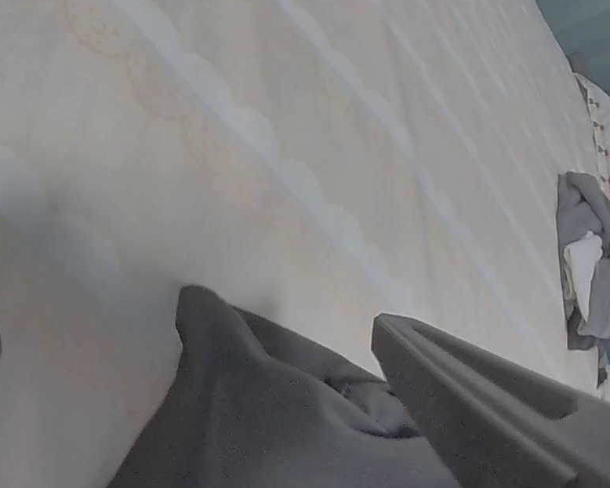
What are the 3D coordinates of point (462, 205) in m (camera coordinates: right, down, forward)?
(0.108, -0.023, 0.285)

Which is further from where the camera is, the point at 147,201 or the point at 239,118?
the point at 239,118

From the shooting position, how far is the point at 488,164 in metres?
0.340

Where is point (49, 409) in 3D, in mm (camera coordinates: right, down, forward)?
(-62, 47, 93)

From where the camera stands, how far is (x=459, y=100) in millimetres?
314

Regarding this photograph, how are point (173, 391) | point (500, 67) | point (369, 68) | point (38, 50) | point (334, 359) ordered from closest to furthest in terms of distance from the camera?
point (38, 50) < point (173, 391) < point (334, 359) < point (369, 68) < point (500, 67)

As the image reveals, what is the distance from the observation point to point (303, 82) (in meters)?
0.176

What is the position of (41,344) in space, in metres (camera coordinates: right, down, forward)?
(-0.065, 0.030, 0.093)

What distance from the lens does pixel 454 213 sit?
0.897 ft

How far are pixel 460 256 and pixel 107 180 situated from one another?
23.0cm

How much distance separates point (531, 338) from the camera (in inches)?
14.99

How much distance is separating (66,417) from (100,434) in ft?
0.037

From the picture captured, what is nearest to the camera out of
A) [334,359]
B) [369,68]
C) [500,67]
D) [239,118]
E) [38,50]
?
[38,50]

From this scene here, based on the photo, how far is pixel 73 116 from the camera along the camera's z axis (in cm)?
10.0

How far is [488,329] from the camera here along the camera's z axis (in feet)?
0.987

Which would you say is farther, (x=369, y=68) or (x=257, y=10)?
(x=369, y=68)

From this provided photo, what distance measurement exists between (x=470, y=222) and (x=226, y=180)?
208 mm

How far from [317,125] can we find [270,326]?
3.54 inches

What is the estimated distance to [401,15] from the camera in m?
0.265

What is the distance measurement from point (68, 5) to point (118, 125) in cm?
4.4

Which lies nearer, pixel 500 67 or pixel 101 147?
pixel 101 147

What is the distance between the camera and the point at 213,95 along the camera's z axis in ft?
0.453

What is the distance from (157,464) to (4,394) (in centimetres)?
4.7
